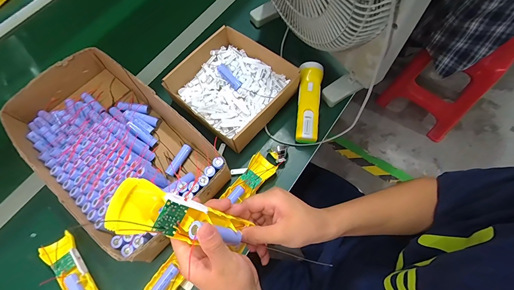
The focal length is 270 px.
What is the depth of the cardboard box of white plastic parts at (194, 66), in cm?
55.9
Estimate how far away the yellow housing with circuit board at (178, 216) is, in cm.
28.3
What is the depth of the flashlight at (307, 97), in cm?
54.4
